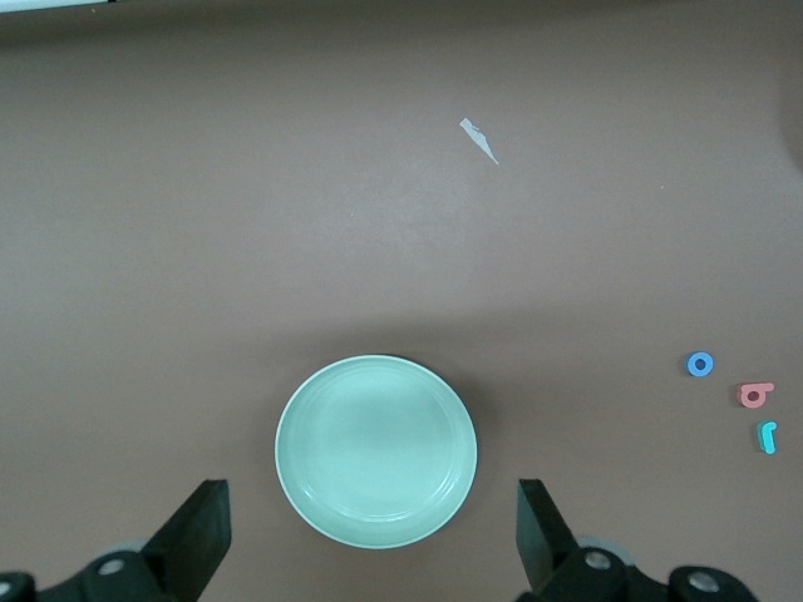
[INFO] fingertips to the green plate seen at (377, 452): 35cm
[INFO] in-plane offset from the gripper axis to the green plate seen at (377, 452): 2cm left and 12cm down
